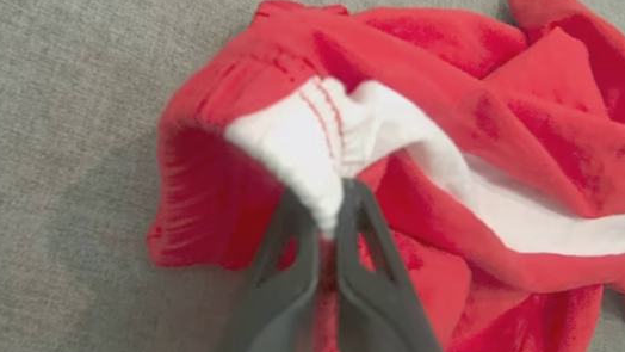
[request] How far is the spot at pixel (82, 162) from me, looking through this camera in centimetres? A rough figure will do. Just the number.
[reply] 15
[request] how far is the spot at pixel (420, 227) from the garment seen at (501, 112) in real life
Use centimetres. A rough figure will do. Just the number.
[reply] 4
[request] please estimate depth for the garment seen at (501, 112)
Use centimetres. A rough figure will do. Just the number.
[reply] 16
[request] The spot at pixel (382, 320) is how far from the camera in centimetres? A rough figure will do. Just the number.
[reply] 8
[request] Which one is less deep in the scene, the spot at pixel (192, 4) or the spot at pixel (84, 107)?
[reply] spot at pixel (84, 107)
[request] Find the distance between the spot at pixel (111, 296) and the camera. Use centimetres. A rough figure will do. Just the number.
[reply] 15
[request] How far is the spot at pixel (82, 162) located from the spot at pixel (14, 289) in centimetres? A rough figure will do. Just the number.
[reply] 4
